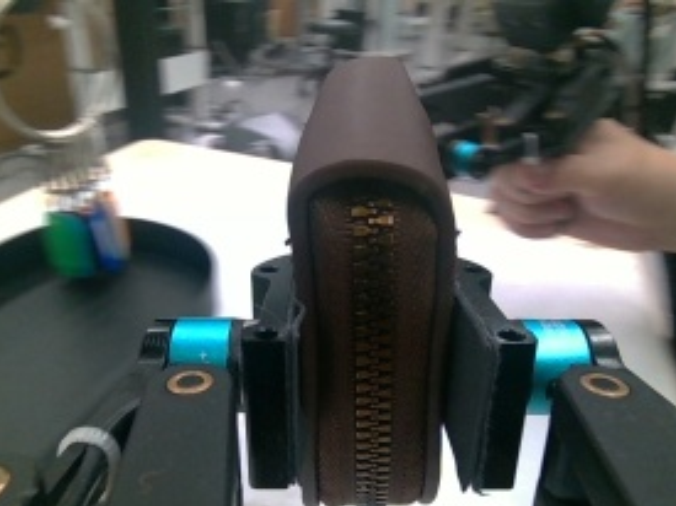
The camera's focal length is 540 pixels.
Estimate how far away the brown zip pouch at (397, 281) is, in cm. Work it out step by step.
True size ~ 2.5 cm
Edge pixels: (296, 285), (453, 279)
Apparent size = sqrt((453 - 296)**2 + (285 - 279)**2) = 157 px
Depth = focal length * true size / apparent size = 540 * 2.5 / 157 = 8.6 cm
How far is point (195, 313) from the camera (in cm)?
35.5
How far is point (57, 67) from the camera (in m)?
2.42
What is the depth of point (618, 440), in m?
0.06
